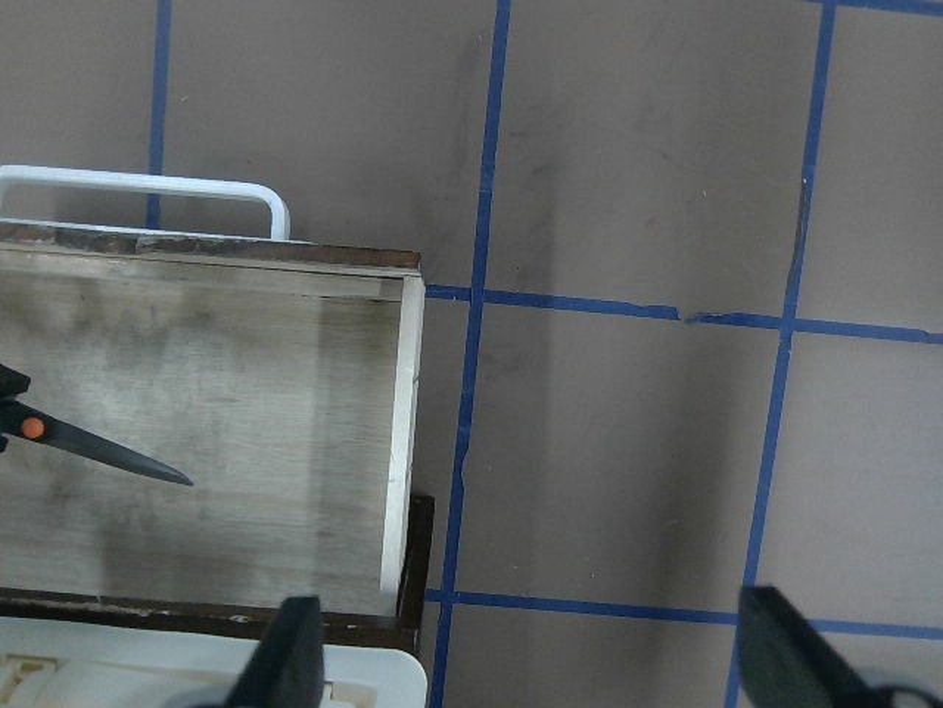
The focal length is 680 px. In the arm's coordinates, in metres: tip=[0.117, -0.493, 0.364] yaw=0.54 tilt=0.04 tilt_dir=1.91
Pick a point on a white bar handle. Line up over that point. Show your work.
White bar handle: pixel (11, 173)
Where the gripper would land: (488, 402)
Offset right in the image: about -0.261 m
Offset up in the image: about 0.148 m
Image right, in the arm's axes = (cos(yaw), sin(yaw)) = (cos(0.54), sin(0.54)) = (0.858, 0.514)
Image up, in the arm's axes = (-sin(yaw), cos(yaw)) = (-0.514, 0.858)
Move = offset right * image right + offset up * image up = -0.261 * (0.858, 0.514) + 0.148 * (-0.514, 0.858) = (-0.300, -0.007) m
Goal = tip + move = (0.117, -0.493) + (-0.300, -0.007) = (-0.183, -0.500) m
Length of the move = sqrt((-0.300)^2 + (-0.007)^2) = 0.300 m
Lined up before the move (within 0.02 m)? 0.300 >= 0.02, so no
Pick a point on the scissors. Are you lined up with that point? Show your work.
Scissors: pixel (21, 421)
Where the gripper would land: (488, 402)
Offset right in the image: about -0.227 m
Offset up in the image: about 0.020 m, after correcting for the viewing angle (in raw pixels, the point is below the landing spot)
Image right, in the arm's axes = (cos(yaw), sin(yaw)) = (cos(0.54), sin(0.54)) = (0.858, 0.514)
Image up, in the arm's axes = (-sin(yaw), cos(yaw)) = (-0.514, 0.858)
Move = offset right * image right + offset up * image up = -0.227 * (0.858, 0.514) + 0.020 * (-0.514, 0.858) = (-0.205, -0.100) m
Goal = tip + move = (0.117, -0.493) + (-0.205, -0.100) = (-0.088, -0.593) m
Length of the move = sqrt((-0.205)^2 + (-0.100)^2) = 0.228 m
Lined up (within 0.02 m)? 0.228 >= 0.02, so no
